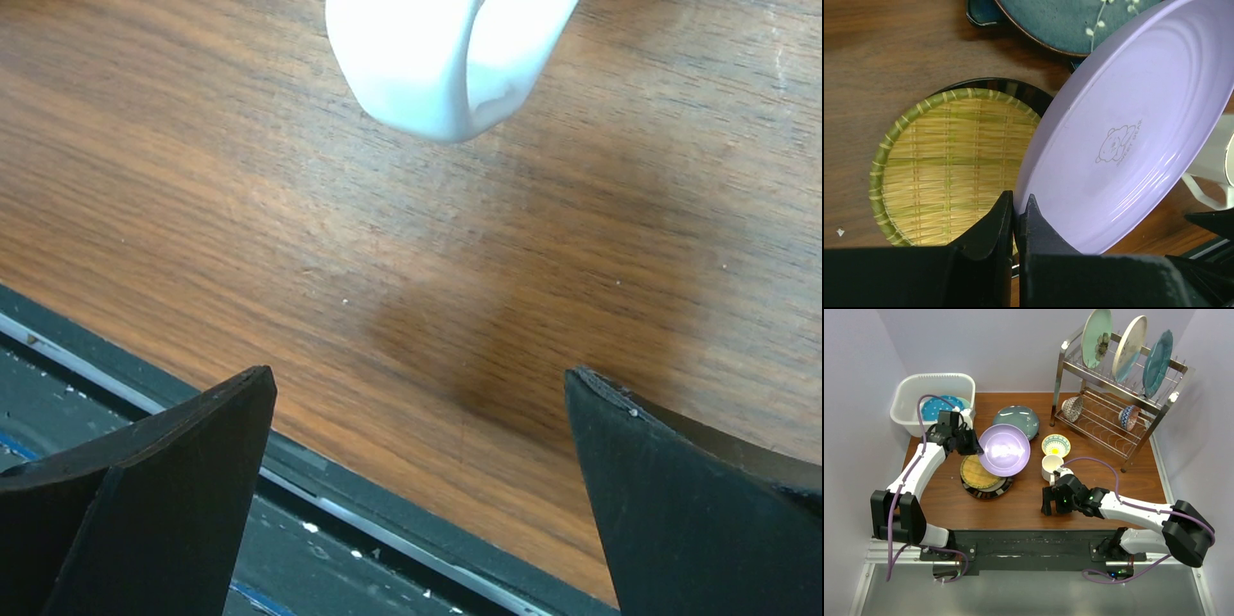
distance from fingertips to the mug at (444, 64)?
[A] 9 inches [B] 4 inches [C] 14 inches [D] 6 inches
[B]

